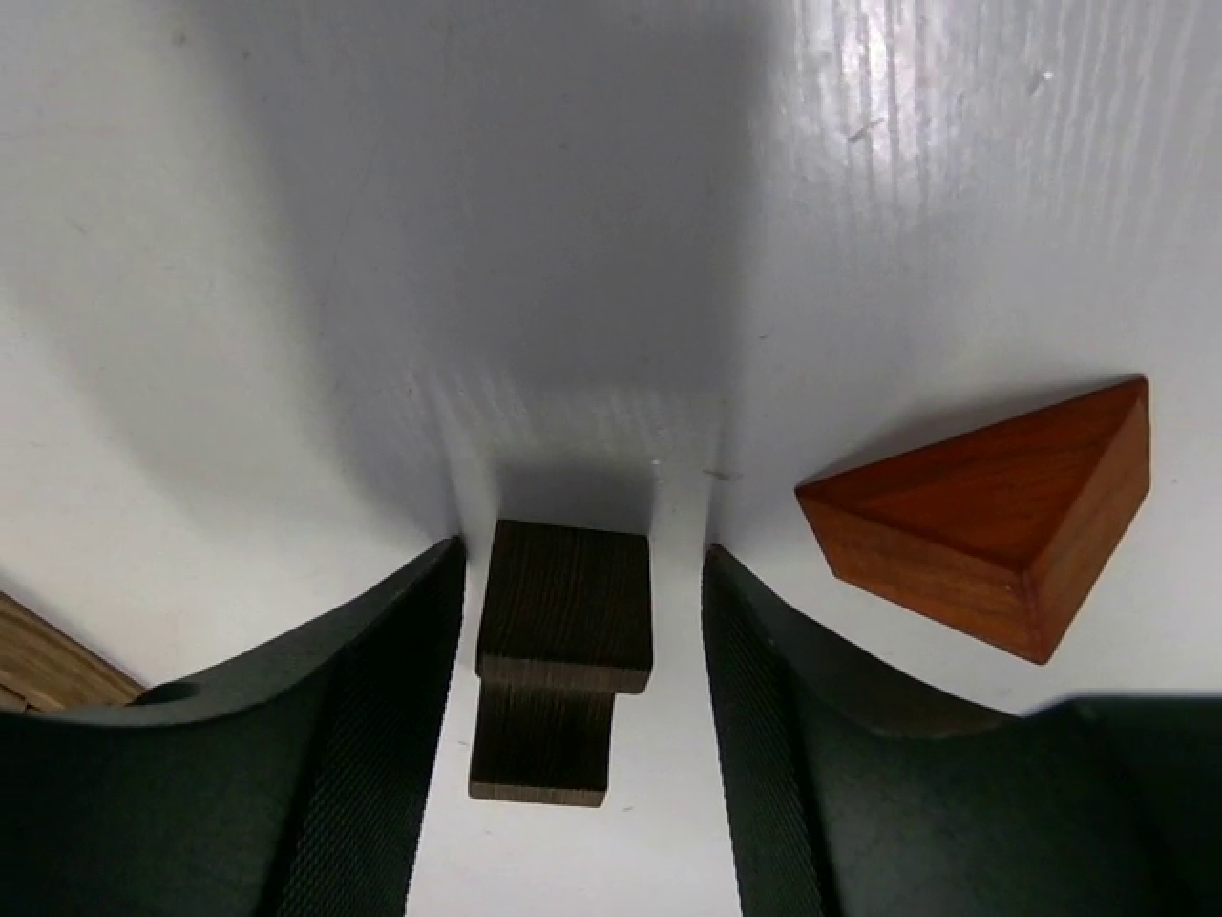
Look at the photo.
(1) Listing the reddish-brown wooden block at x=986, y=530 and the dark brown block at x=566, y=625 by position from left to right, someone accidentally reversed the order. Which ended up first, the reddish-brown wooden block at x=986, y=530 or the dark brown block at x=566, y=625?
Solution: the reddish-brown wooden block
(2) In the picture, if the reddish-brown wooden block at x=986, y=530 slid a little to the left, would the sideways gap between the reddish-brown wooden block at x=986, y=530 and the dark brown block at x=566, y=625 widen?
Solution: no
